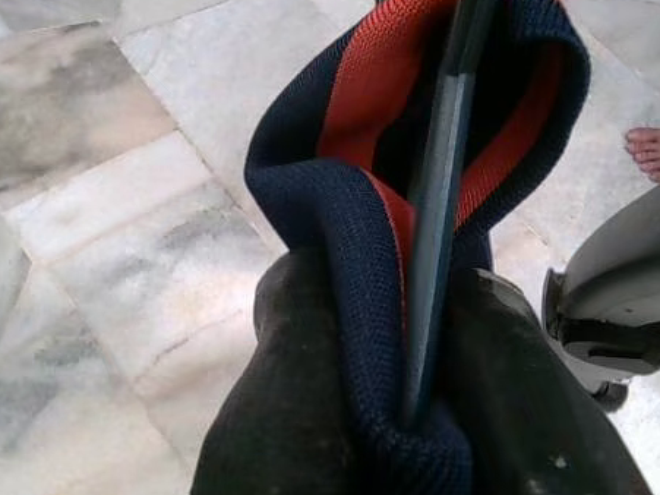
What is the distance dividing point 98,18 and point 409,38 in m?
1.15

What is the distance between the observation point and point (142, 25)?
1.06m

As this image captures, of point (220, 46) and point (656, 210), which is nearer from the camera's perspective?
point (656, 210)

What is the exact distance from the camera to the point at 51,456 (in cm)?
80.3

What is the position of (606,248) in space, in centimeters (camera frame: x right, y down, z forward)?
(17.7, 0.1, 37.3)

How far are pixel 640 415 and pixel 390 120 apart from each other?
800mm

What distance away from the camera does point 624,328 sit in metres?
0.41

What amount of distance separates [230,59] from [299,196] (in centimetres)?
100.4

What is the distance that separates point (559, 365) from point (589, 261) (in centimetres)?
36.4

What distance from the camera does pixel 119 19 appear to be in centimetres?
107.3

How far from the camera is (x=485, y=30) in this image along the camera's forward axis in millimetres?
67

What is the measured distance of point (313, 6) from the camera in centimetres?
104.6

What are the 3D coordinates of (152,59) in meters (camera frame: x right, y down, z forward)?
(-0.307, -0.327, 1.034)

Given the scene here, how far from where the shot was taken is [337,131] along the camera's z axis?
91mm

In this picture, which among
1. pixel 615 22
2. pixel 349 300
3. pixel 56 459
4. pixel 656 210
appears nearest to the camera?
pixel 349 300

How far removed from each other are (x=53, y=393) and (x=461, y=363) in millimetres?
893

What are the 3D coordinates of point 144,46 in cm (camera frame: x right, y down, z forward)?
(-32.6, -35.4, 104.6)

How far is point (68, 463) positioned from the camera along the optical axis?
798 mm

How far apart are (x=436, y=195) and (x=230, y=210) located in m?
0.87

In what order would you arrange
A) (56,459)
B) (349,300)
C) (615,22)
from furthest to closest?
(615,22) > (56,459) > (349,300)

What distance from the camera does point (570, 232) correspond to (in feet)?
2.81

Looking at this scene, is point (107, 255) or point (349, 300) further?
point (107, 255)

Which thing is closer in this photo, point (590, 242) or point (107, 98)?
point (590, 242)
